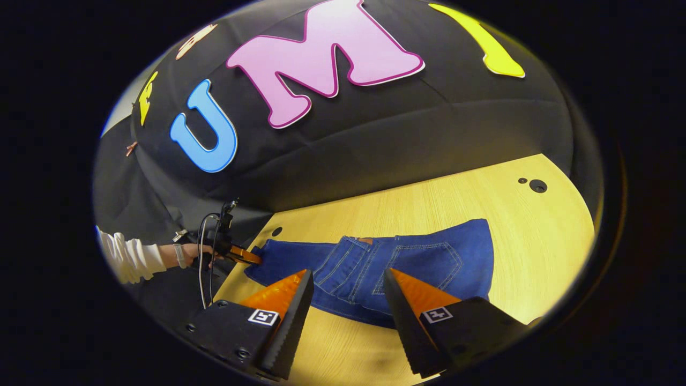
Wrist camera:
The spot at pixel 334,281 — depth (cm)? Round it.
30 centimetres

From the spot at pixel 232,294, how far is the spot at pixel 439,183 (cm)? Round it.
79 centimetres

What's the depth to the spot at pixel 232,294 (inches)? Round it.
17 inches

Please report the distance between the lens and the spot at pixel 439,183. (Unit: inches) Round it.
16 inches

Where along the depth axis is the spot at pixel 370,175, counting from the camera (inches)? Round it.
17 inches

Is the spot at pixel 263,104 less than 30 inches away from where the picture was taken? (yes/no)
yes

